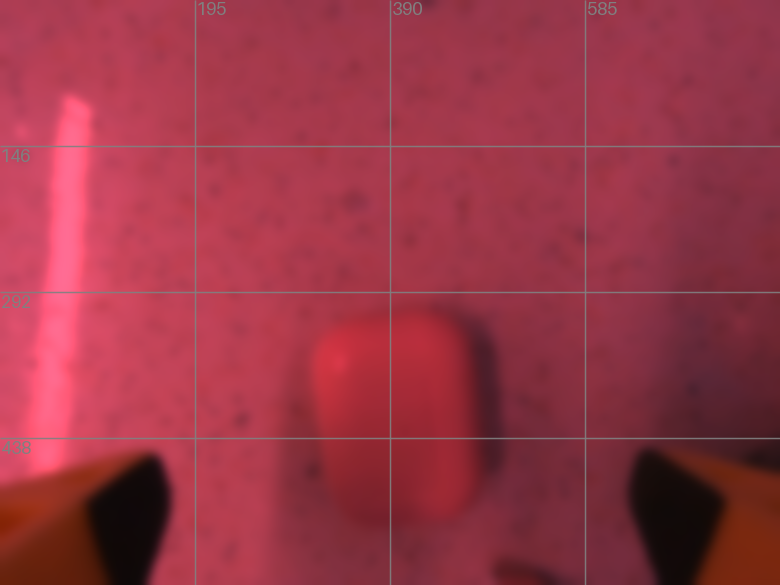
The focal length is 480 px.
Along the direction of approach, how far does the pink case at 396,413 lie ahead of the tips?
30 mm.

